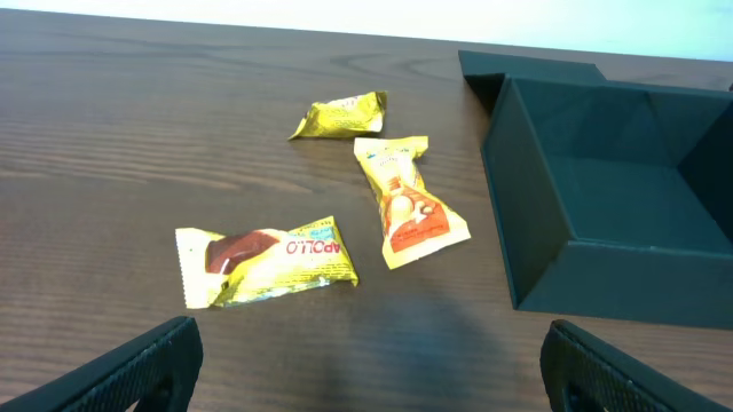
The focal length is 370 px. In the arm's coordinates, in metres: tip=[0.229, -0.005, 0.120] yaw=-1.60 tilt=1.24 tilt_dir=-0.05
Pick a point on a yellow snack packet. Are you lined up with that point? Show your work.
Yellow snack packet: pixel (424, 227)
Where the gripper would land if lowered straight down: below the picture
Offset right in the picture ≈ 0.049 m
Offset up in the picture ≈ 0.140 m
Picture right, in the arm's axes = (cos(yaw), sin(yaw)) = (cos(-1.60), sin(-1.60)) = (-0.029, -1.000)
Picture up, in the arm's axes = (-sin(yaw), cos(yaw)) = (1.000, -0.029)
Move = offset right × picture right + offset up × picture up = 0.049 × (-0.029, -1.000) + 0.140 × (1.000, -0.029) = (0.139, -0.053) m
Goal = tip + move = (0.229, -0.005) + (0.139, -0.053) = (0.368, -0.058) m
Length of the move = √(0.139² + (-0.053)²) = 0.149 m
Lined up (within 0.02 m)? 0.149 ≥ 0.02, so no
